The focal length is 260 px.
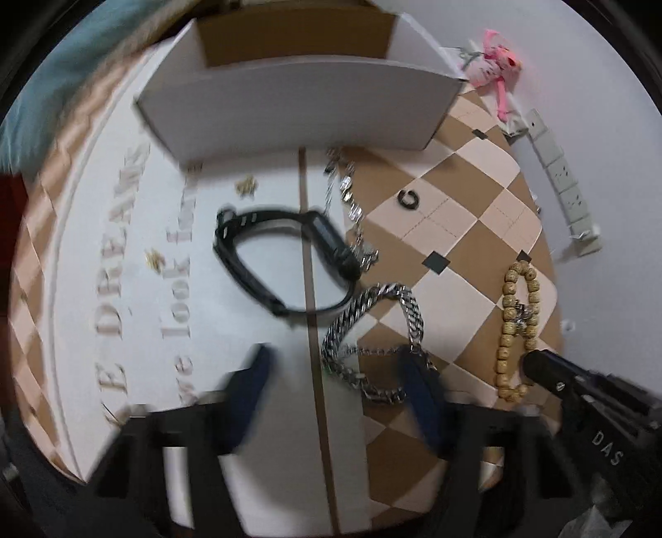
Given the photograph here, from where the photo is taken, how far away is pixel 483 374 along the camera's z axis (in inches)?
5.23

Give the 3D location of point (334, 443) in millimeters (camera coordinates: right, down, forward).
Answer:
(1, 88, 118)

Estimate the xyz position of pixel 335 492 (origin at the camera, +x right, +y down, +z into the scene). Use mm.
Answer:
(1, 123, 111)

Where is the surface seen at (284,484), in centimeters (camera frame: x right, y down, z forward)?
(-2.8, 11.6, 11.0)

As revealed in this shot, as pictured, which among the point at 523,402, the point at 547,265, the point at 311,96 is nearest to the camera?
the point at 311,96

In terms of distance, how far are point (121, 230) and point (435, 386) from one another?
205 mm

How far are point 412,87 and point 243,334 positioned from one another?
0.537ft

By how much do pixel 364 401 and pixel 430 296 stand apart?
0.229 ft

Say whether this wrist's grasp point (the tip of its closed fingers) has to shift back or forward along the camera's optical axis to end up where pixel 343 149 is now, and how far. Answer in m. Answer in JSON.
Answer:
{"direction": "forward", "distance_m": 0.025}

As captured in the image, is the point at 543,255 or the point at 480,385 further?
the point at 543,255

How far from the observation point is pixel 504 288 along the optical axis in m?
0.145

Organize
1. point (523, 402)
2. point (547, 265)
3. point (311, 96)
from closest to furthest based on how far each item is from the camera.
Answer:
point (311, 96)
point (523, 402)
point (547, 265)

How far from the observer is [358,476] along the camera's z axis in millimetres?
114

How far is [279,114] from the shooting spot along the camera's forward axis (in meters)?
0.120

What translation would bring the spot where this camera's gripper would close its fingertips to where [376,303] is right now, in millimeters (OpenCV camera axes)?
(24, -23, 6)

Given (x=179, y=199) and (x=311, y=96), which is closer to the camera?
(x=311, y=96)

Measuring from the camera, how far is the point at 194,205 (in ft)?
0.454

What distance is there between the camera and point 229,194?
0.142m

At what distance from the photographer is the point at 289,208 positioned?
14.3 cm

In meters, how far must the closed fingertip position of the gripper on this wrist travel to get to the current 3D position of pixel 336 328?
0.010

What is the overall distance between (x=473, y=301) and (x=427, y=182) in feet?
0.279

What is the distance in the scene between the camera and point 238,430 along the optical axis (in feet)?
0.228

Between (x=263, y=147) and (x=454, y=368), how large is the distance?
0.604 feet

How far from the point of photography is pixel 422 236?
0.147 meters

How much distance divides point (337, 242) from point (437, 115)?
111 millimetres

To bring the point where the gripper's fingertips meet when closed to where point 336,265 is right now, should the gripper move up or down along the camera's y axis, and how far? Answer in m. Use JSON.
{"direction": "up", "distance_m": 0.041}

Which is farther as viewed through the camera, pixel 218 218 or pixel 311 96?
pixel 218 218
